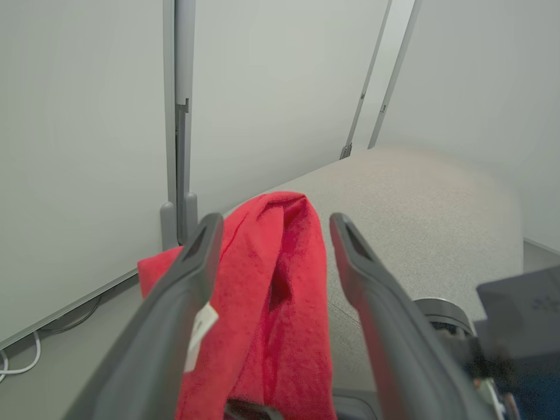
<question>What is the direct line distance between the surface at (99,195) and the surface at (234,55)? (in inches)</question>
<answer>Estimated: 18.2 inches.</answer>
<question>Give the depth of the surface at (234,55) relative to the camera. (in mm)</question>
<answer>That's 707 millimeters.</answer>
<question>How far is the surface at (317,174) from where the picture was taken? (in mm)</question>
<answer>It's roughly 791 millimeters from the lens.</answer>
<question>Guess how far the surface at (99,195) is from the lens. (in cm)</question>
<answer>Roughly 58.9 centimeters.</answer>
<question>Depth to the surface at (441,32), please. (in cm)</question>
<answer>Looks like 114.5 centimeters.</answer>
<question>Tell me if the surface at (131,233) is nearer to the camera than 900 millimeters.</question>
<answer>Yes</answer>
